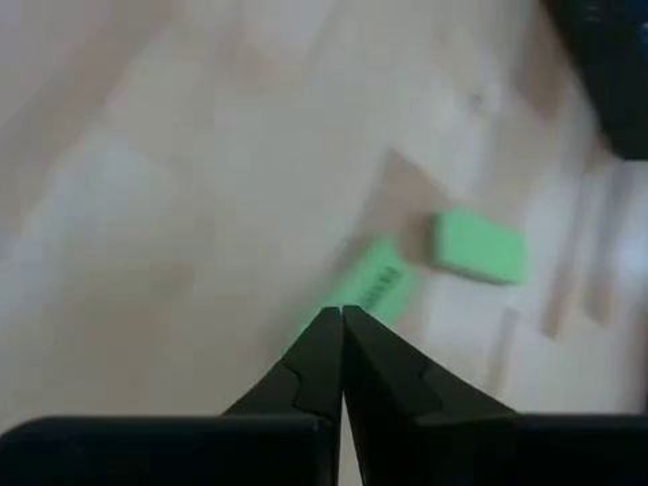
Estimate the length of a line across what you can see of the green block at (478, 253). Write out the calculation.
Physical size ≈ 2.4 cm
Edges: (471, 275), (489, 222)
Size in pixels = √((489 - 471)² + (275 - 222)²) = 56 px
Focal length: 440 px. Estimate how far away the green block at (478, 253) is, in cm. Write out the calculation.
Depth = focal length · physical size / size in pixels = 440 · 2.4 / 56 = 18.9 cm
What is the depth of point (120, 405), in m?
0.115
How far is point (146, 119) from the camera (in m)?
0.124
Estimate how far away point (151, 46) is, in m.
0.126
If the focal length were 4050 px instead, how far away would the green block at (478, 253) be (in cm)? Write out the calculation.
Depth = focal length · physical size / size in pixels = 4050 · 2.4 / 56 = 173.6 cm
